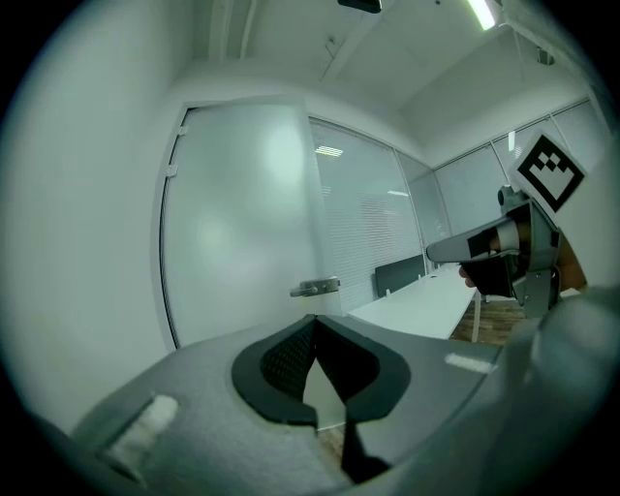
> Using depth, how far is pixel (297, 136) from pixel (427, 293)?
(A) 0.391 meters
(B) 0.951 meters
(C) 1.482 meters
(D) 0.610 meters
C
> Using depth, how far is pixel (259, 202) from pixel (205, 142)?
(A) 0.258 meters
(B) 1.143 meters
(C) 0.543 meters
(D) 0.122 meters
C
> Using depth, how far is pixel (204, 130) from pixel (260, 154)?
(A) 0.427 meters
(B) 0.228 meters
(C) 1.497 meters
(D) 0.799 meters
A
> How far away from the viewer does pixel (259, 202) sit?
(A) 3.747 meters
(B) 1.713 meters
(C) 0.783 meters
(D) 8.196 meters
C
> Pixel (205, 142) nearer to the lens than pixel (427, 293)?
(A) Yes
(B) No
A
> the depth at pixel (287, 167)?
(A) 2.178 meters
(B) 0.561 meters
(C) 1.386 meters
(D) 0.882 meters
D
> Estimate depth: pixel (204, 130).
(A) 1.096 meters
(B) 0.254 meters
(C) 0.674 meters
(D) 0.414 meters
C
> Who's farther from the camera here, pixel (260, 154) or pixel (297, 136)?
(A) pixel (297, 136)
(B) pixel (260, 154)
A
